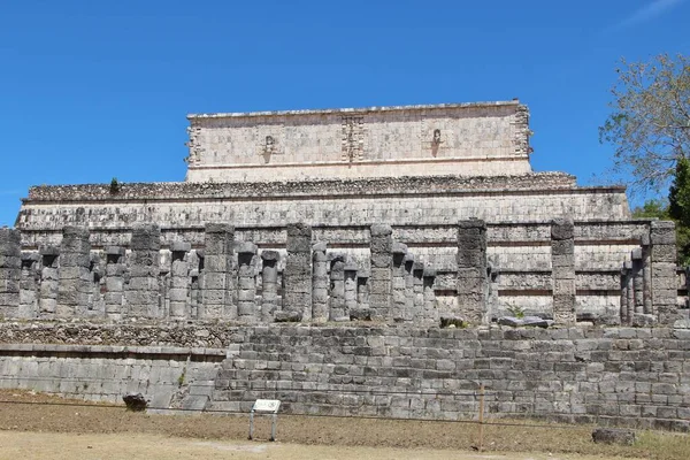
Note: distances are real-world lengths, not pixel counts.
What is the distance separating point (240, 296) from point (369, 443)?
24.7 ft

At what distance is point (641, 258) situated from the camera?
23.6m

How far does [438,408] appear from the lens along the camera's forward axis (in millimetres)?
14148

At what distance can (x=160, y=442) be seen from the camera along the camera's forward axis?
1212 cm

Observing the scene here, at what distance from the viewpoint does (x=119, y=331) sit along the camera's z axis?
17.8 m

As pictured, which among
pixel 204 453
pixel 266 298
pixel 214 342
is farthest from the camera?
pixel 266 298

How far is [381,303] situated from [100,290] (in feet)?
48.3

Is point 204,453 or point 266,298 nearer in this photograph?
point 204,453

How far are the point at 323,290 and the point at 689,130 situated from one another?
1606 cm

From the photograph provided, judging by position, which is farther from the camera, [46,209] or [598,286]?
[46,209]

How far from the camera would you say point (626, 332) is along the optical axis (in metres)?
15.0

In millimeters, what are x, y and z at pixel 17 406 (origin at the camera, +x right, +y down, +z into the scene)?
(-5611, 3028, 15500)

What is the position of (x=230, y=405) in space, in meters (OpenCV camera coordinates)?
(-1.89, 2.89, 14.91)

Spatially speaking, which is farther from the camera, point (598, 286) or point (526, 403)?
point (598, 286)

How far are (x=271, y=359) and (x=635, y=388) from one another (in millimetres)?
6017

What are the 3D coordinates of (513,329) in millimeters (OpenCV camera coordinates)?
(2888, 1705, 15492)

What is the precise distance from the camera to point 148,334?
17.7m

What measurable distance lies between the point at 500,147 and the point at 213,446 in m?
28.3

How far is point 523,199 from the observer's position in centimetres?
3306

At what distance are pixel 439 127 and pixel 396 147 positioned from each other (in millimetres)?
2096

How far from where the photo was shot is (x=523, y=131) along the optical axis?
37781mm

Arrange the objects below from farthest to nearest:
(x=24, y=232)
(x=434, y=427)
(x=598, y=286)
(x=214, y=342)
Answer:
1. (x=24, y=232)
2. (x=598, y=286)
3. (x=214, y=342)
4. (x=434, y=427)

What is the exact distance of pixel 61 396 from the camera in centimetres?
1705
